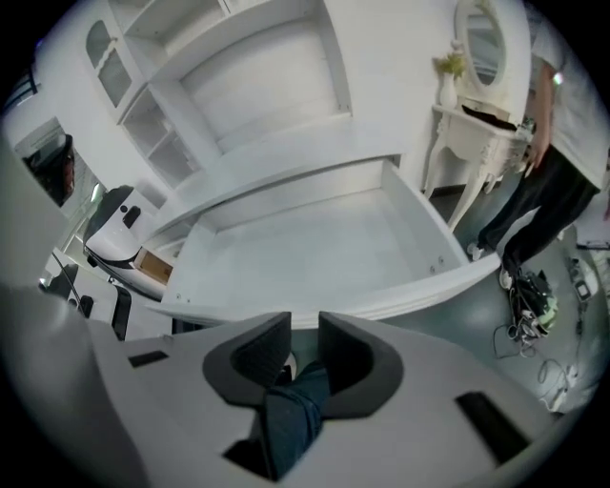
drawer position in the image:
(314, 248)
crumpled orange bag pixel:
Not in view
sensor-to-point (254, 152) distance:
0.46 metres
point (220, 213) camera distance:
0.39 metres
